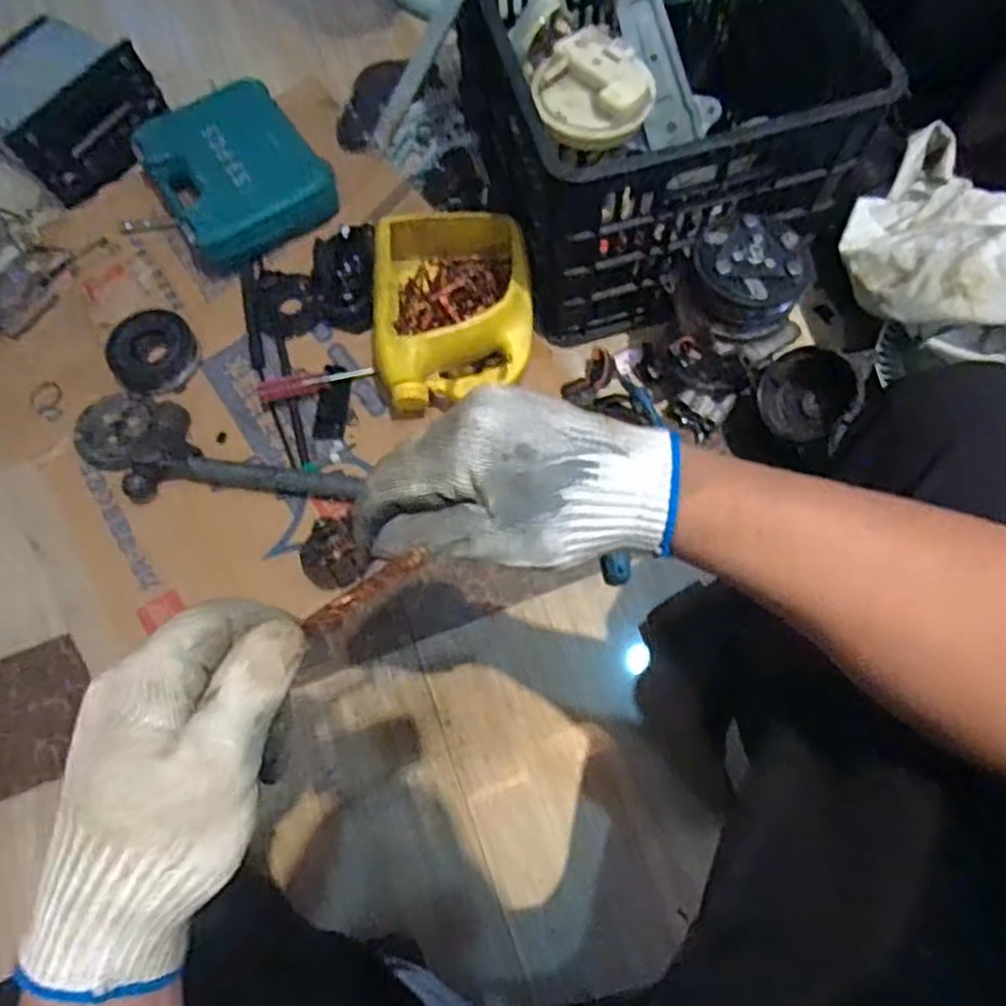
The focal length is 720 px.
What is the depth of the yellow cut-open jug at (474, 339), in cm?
84.5
